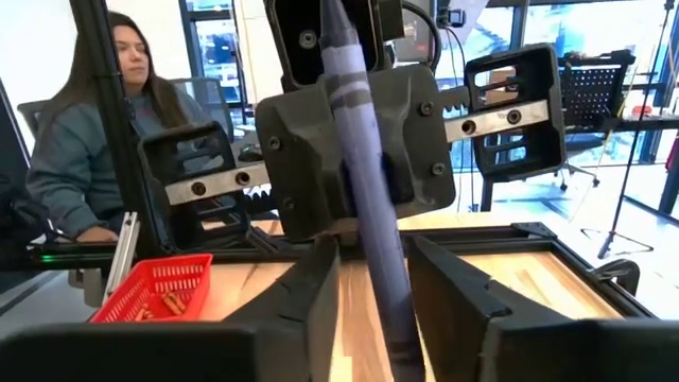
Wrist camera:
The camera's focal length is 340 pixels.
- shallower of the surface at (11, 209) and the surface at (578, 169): The surface at (11, 209).
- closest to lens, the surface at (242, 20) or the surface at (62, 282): The surface at (62, 282).
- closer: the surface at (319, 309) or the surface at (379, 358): The surface at (319, 309).
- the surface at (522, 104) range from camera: 14.7 cm.
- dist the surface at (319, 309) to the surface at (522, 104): 12.9 cm.
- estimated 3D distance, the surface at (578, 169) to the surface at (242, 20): 344.8 cm.
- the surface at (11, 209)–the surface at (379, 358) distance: 73.1 cm.
